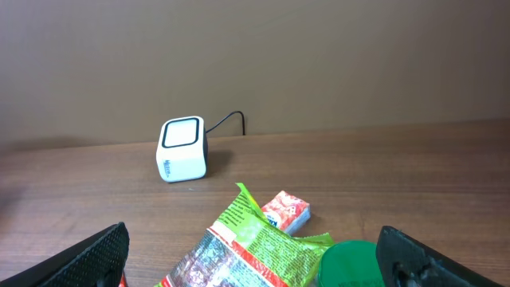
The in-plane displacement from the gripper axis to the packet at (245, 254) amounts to 0.8 cm to the left and 13.7 cm down.
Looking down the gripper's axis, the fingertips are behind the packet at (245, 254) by 11.5 cm.
